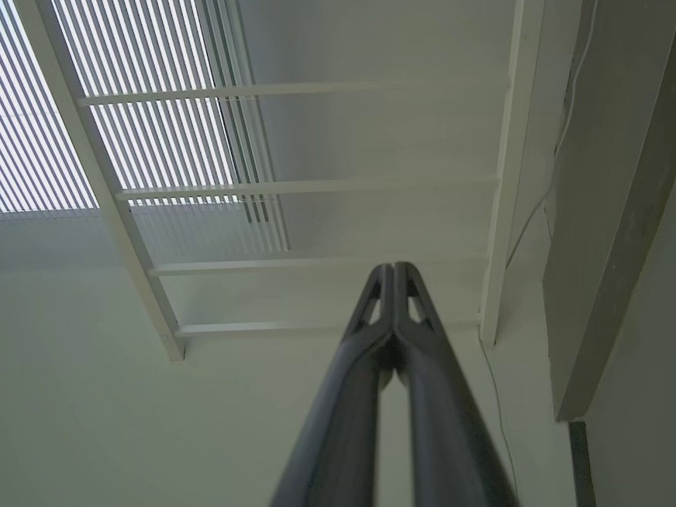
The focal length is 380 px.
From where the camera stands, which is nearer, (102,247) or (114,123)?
(114,123)

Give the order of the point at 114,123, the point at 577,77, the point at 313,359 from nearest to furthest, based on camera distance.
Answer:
the point at 577,77 < the point at 114,123 < the point at 313,359

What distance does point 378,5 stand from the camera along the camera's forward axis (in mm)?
680

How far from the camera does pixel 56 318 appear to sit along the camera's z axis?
1153mm

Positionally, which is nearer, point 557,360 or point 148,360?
point 557,360

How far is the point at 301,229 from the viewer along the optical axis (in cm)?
99.8

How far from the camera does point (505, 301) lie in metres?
1.000

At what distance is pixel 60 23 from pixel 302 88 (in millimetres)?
436

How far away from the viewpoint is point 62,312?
1.159 metres

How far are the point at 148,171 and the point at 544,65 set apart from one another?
897mm

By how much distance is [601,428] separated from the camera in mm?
743

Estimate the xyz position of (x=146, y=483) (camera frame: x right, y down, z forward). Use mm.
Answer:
(-458, 552, 956)

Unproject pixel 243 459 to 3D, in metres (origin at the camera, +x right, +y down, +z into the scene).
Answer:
(-0.226, 0.500, 0.953)

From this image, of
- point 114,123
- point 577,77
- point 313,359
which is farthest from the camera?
point 313,359

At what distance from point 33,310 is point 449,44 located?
4.312ft

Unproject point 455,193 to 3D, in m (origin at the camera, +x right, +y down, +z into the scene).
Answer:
(0.275, -0.140, 0.859)

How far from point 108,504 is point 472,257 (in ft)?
3.449

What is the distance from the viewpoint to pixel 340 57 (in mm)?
724

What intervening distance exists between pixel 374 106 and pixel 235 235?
46.7 cm

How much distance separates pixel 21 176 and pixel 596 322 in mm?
1439

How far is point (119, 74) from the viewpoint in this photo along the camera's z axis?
2.443 feet

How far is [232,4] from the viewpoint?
0.696 m

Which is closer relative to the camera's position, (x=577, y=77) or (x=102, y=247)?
(x=577, y=77)
